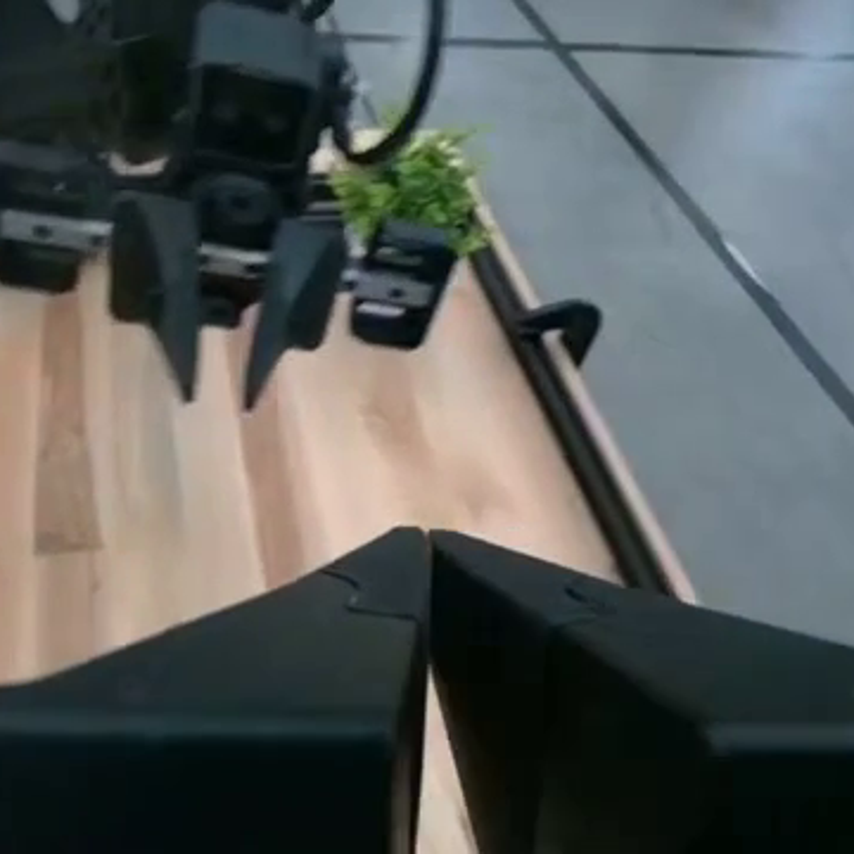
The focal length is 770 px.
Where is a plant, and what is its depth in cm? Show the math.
Pixel: (413, 190)
Opposite edges: (342, 207), (468, 190)
Size in pixels = √((468 − 342)² + (207 − 190)²) = 127 px
Real size ≈ 8.8 cm
Distance from the camera = focal length × real size / size in pixels = 770 × 8.8 / 127 = 53.4 cm
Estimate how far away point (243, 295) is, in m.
0.32
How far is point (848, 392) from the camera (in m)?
1.93
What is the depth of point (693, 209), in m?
2.35
